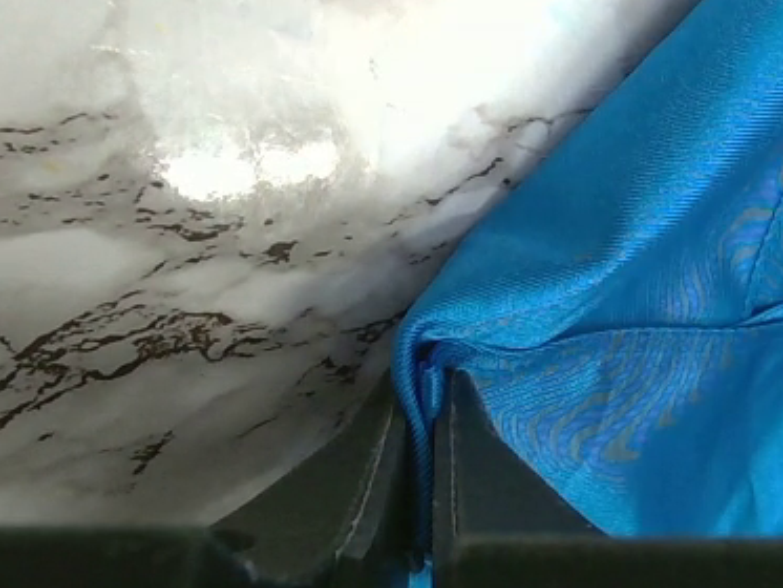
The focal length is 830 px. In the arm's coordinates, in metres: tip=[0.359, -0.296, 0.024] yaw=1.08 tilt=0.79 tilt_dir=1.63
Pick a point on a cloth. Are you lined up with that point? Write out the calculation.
Cloth: pixel (689, 318)
Going straight down, the gripper lands at: (408, 374)
Error right in the picture ≈ 0.083 m
Error up in the picture ≈ -0.018 m, after correcting for the viewing angle (in raw pixels, the point is above the landing spot)
Picture right, in the arm's axes = (cos(yaw), sin(yaw)) = (cos(1.08), sin(1.08)) = (0.471, 0.882)
Picture up, in the arm's axes = (-sin(yaw), cos(yaw)) = (-0.882, 0.471)
Move = error right × picture right + error up × picture up = 0.083 × (0.471, 0.882) + (-0.018) × (-0.882, 0.471) = (0.055, 0.065) m
Target = tip + move = (0.359, -0.296) + (0.055, 0.065) = (0.414, -0.231) m
Distance to move = √(0.055² + 0.065²) = 0.085 m
Lined up (within 0.02 m)? 0.085 ≥ 0.02, so no
